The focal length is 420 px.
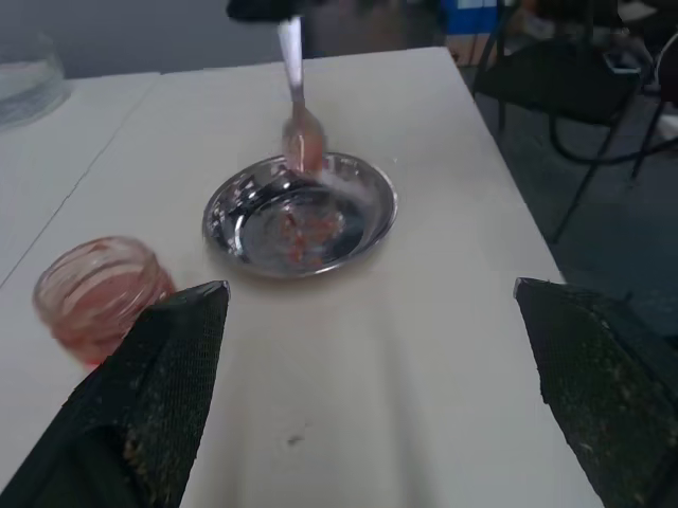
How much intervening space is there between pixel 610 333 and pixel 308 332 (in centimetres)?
20.3

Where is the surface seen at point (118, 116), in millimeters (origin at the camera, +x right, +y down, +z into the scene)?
(-263, -168, 496)

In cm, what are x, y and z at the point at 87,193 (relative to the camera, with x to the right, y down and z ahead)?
(-23.2, -5.9, 38.4)

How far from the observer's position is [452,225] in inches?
12.48

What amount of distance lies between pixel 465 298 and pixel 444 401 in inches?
2.88

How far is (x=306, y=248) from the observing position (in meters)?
0.304

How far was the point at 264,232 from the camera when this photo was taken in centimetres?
31.8

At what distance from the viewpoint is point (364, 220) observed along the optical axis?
1.032ft

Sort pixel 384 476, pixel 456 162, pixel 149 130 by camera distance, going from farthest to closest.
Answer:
pixel 149 130
pixel 456 162
pixel 384 476

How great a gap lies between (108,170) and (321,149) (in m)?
0.264

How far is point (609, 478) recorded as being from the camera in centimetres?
6.7

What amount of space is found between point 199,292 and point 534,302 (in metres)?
0.073

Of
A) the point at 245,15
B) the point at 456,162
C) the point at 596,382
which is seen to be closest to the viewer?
the point at 596,382

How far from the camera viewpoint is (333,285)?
28.4 cm

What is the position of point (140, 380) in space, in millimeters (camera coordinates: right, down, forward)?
(-29, 18, 60)

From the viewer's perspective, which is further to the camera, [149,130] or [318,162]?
[149,130]

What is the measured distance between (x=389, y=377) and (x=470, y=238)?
0.129m

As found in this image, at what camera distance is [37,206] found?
0.375m

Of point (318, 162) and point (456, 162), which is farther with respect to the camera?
point (456, 162)

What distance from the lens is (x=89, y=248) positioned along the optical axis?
211 millimetres

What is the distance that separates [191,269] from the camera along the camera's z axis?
11.92 inches

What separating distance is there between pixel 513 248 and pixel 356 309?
4.88 inches

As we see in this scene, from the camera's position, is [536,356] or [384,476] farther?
[384,476]
